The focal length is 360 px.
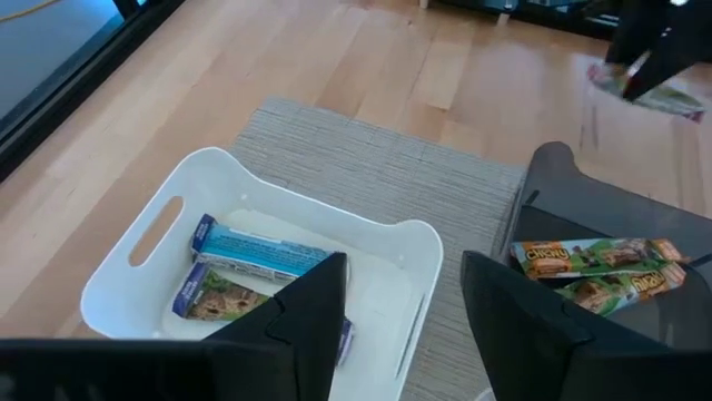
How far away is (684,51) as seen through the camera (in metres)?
0.253

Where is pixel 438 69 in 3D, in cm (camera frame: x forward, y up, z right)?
(42.9, 16.1, 9.5)

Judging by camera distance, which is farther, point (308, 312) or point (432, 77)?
point (432, 77)

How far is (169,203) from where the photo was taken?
0.911 feet

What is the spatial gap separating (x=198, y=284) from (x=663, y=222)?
0.370 metres

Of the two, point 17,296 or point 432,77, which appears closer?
point 17,296

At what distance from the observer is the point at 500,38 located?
45.8 centimetres

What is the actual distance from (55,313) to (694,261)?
1.735 feet

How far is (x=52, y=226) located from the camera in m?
0.321

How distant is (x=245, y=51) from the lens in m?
0.439

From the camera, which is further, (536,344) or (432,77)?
(432,77)

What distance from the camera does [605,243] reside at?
11.39 inches

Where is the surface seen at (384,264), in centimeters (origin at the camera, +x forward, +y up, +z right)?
(30.2, -5.0, 2.1)

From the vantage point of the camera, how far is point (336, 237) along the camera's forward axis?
30.6 centimetres

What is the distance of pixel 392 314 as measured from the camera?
0.938ft

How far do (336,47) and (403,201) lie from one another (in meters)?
0.229

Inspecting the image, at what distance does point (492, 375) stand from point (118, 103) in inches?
17.99
